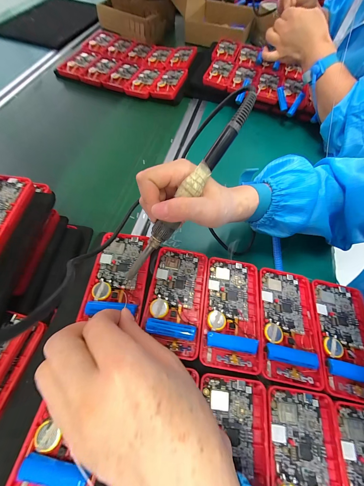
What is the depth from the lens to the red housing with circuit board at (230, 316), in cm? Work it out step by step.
Edges: (238, 261), (228, 371)
Physical size across the line of sight: about 12.3 cm
Apparent size = sqrt((238 - 228)^2 + (371 - 261)^2) = 110 px
Focal length: about 210 px
Depth = focal length * physical size / apparent size = 210 * 12.3 / 110 = 23.5 cm
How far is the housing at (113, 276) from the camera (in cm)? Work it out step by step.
Edges: (147, 236), (77, 321)
Physical size across the line of sight: about 12.7 cm
Apparent size = sqrt((147 - 77)^2 + (321 - 236)^2) = 110 px
Depth = focal length * physical size / apparent size = 210 * 12.7 / 110 = 24.2 cm
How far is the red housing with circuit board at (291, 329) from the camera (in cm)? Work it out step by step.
Edges: (289, 273), (293, 386)
Physical size across the line of sight: about 12.6 cm
Apparent size = sqrt((293 - 289)^2 + (386 - 273)^2) = 113 px
Depth = focal length * physical size / apparent size = 210 * 12.6 / 113 = 23.4 cm
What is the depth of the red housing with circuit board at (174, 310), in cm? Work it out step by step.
Edges: (193, 251), (179, 358)
Physical size across the line of sight: about 12.1 cm
Apparent size = sqrt((193 - 179)^2 + (358 - 251)^2) = 108 px
Depth = focal length * physical size / apparent size = 210 * 12.1 / 108 = 23.5 cm
